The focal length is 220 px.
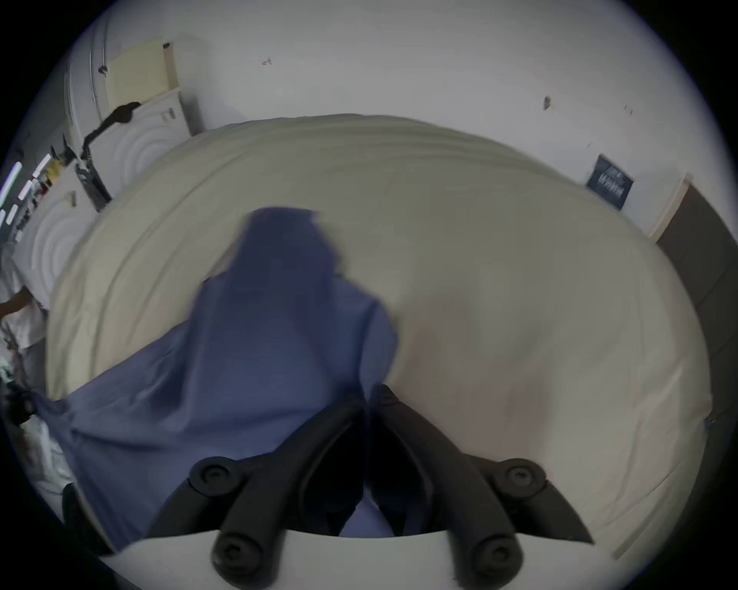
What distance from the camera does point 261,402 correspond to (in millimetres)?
103

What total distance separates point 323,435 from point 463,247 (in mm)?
170

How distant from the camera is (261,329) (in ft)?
0.408

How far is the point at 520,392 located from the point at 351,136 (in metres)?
0.469

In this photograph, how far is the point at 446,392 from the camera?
0.110 m

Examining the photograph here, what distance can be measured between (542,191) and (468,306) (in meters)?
0.321

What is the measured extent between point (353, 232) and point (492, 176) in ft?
0.839

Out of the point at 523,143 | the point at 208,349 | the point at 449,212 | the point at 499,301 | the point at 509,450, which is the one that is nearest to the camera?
the point at 509,450

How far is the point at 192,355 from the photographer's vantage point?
4.47 inches

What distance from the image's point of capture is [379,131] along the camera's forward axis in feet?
1.264

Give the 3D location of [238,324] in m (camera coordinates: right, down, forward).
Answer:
(-0.086, 0.019, 0.127)

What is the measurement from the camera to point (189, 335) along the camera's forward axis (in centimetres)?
12.2

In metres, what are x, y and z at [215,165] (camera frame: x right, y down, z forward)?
(-0.311, -0.263, 0.318)

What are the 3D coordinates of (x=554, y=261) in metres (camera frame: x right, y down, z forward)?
(0.188, -0.034, 0.167)

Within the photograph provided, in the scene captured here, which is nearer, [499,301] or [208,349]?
[208,349]

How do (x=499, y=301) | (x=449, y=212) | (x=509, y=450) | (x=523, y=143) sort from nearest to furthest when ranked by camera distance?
(x=509, y=450)
(x=499, y=301)
(x=449, y=212)
(x=523, y=143)

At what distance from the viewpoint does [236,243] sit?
0.575 feet

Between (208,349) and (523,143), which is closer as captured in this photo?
(208,349)

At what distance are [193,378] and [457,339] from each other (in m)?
0.172

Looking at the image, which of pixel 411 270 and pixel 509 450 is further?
pixel 411 270

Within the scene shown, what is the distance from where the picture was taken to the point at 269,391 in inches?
4.21

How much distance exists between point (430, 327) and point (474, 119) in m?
0.671

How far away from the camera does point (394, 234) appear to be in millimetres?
179
